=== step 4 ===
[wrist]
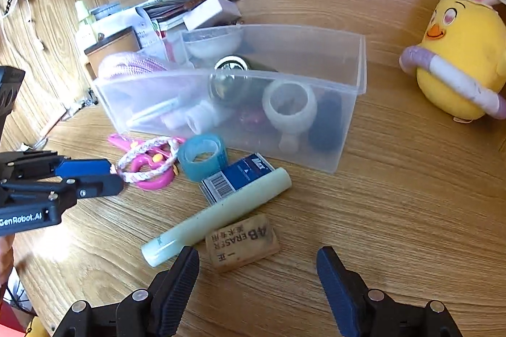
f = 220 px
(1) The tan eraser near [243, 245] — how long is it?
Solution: Roughly 39 millimeters
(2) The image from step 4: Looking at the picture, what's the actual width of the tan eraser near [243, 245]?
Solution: Roughly 25 millimeters
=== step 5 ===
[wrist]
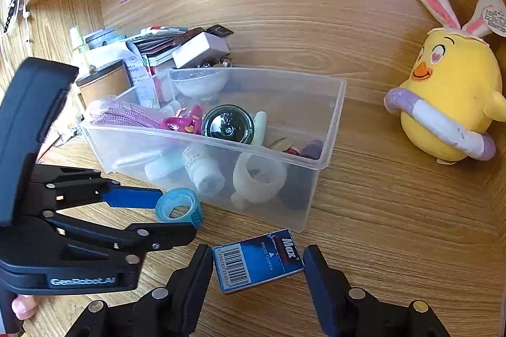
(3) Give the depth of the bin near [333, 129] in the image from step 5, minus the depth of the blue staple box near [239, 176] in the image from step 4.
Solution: -26 millimeters
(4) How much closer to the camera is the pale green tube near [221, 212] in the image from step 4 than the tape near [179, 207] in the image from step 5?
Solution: 63 millimeters
